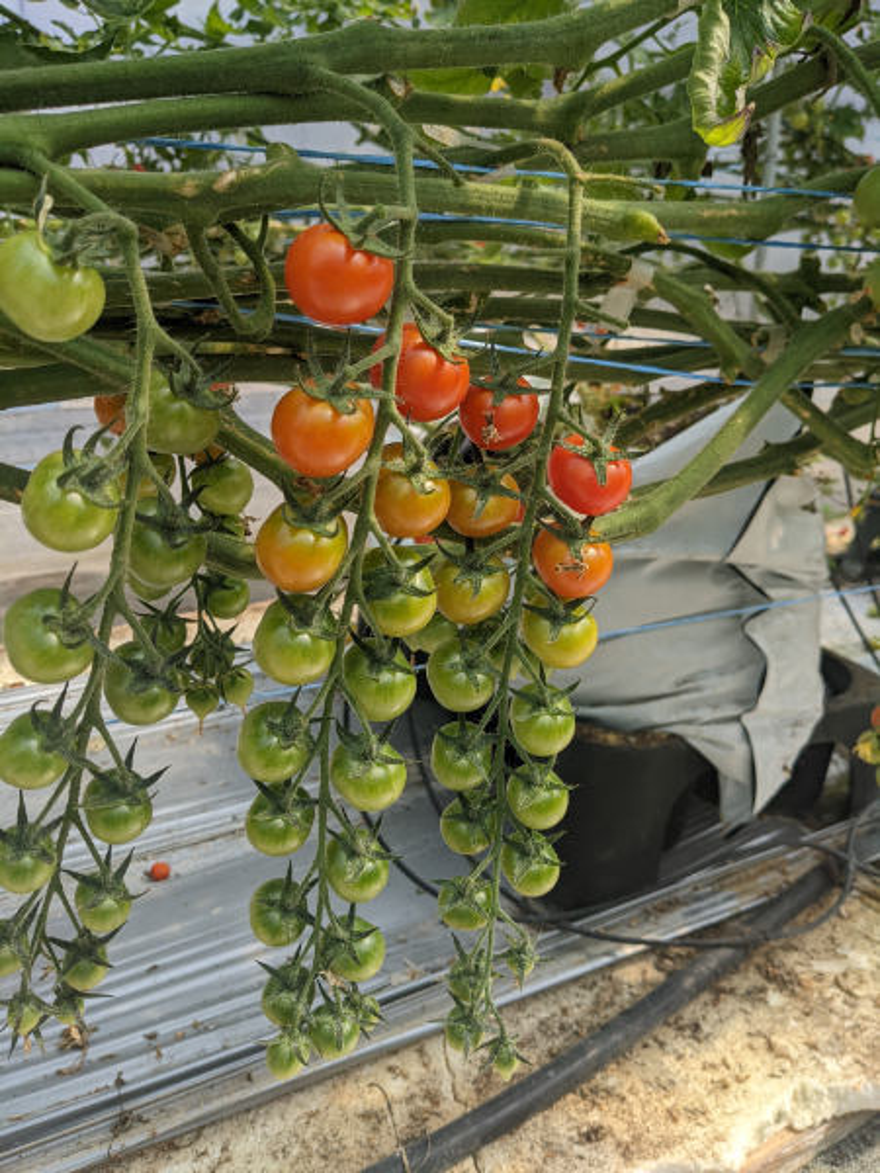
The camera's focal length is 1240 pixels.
**Which is closer to the camera if you compare point (308, 603) and the tomato calyx at (360, 223)?
(A) point (308, 603)
(B) the tomato calyx at (360, 223)**
B

**Can you tell how far the red cherry tomato at (337, 278) is from the camera?
(A) 73.6 cm
(B) 15.9 cm
(C) 34.2 cm
(D) 7.4 cm**
C

**Point (55, 738) is less than 70 cm from camera, true?
(A) Yes
(B) No**
A

